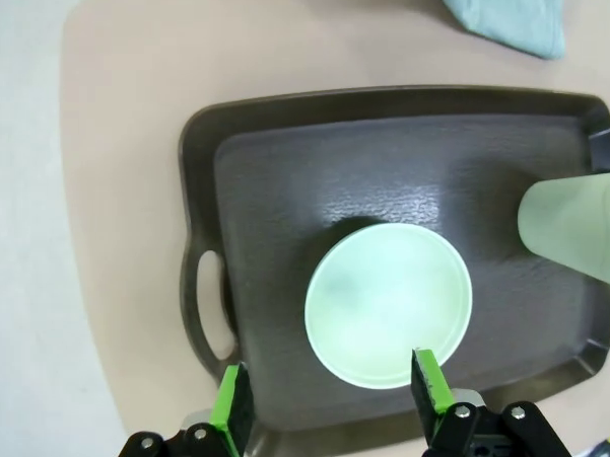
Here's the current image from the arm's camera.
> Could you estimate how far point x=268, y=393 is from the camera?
29.3 centimetres
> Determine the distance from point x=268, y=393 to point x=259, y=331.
5.8 centimetres
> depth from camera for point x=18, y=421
27.5 centimetres
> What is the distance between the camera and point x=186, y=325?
27.8 centimetres
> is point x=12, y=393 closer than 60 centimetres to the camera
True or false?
true
